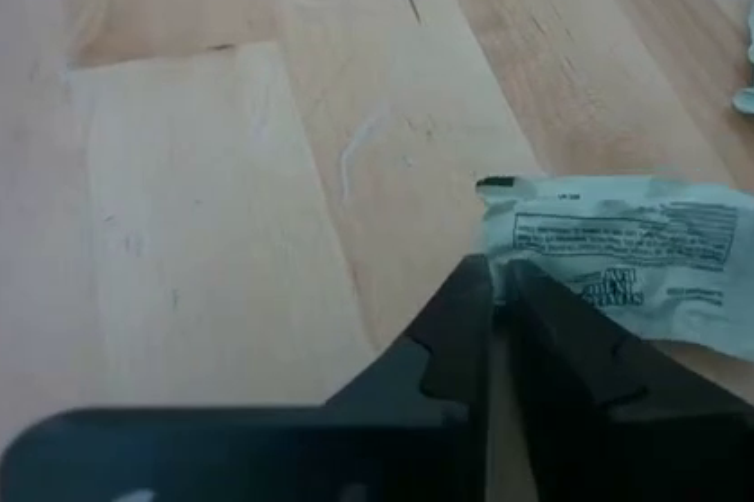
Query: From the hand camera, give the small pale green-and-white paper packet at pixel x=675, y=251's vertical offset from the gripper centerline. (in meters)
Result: 0.009 up
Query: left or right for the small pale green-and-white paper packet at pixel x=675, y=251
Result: right
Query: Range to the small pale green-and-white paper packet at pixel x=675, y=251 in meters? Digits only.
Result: 0.104
